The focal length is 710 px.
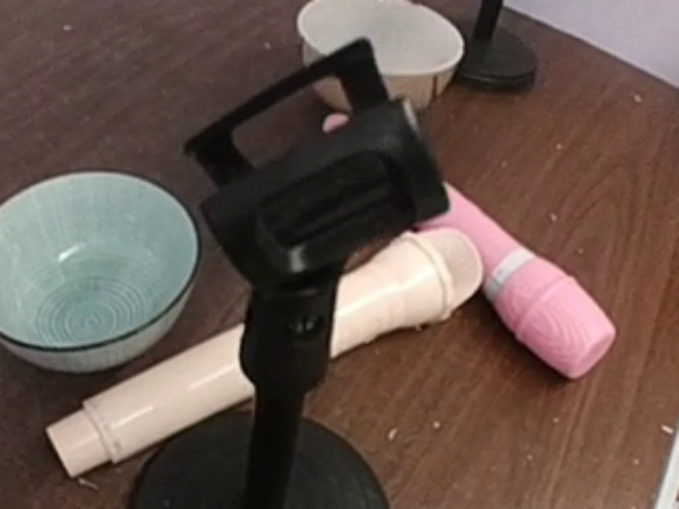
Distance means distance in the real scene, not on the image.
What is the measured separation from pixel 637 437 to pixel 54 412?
0.987ft

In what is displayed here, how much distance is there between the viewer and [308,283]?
164 millimetres

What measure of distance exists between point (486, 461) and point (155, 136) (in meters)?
0.30

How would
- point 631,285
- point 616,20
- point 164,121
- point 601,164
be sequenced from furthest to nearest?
point 616,20, point 601,164, point 164,121, point 631,285

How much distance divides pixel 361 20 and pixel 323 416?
314 millimetres

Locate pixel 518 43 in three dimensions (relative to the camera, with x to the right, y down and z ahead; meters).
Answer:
(0.157, -0.190, 0.605)

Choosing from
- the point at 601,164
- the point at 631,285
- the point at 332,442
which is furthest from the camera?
the point at 601,164

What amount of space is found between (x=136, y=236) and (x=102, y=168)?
114 millimetres

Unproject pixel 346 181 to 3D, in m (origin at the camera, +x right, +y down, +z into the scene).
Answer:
(0.001, -0.015, 0.142)

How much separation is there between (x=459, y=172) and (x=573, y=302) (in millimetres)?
157

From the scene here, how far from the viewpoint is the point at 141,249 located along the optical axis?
34.9cm

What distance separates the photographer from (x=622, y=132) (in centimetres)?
56.3

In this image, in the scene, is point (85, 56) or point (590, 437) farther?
point (85, 56)

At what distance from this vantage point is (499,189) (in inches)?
18.92

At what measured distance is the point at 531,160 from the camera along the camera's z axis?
1.674ft

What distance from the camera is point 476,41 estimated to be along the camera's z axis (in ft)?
1.94

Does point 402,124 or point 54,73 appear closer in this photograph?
point 402,124

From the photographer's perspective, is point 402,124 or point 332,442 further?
point 332,442

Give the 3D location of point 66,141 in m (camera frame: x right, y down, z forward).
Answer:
(-0.183, -0.079, 0.455)

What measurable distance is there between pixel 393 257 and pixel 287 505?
0.14 metres

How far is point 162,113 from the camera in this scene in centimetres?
48.8

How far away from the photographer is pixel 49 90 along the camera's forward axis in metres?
0.49

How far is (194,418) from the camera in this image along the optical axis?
31.0cm
